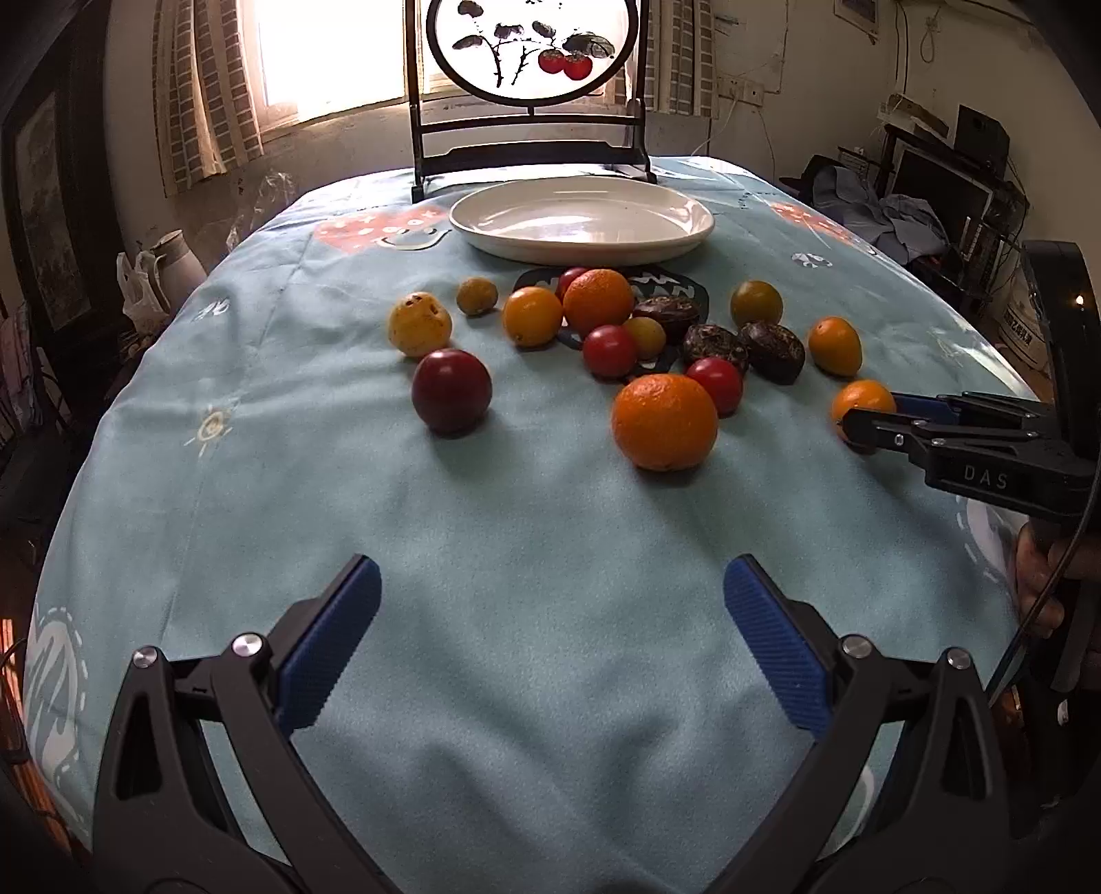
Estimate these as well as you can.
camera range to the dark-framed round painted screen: 0.452 meters
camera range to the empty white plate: 0.408 meters
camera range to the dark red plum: 0.185 meters
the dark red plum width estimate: 0.038 meters
